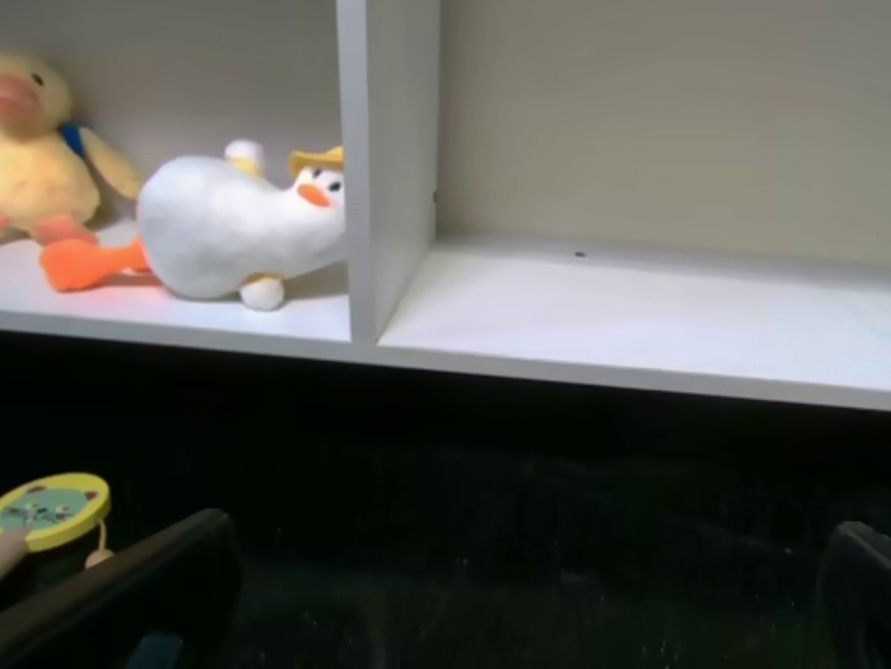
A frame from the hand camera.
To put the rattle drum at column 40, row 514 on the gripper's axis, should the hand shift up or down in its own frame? Down.
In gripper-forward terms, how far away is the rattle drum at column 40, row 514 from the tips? About 14.1 cm.
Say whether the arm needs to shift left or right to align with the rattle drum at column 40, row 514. Left.
